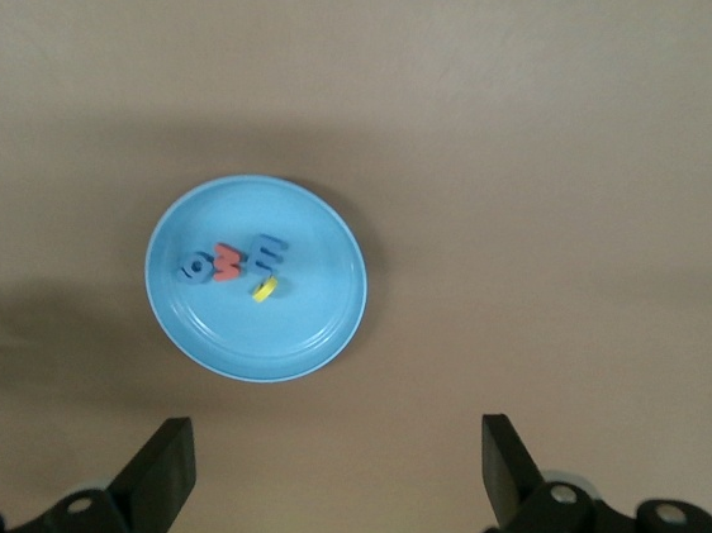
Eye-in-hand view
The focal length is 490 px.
1. In the direction the gripper is pointing, how far off is the blue plate near (283, 337)?
(a) 303 millimeters
(b) 216 millimeters
(c) 426 millimeters
a
2. side-to-side offset of the blue plate near (283, 337) from fingertips
(a) left by 71 millimeters
(b) right by 71 millimeters
a
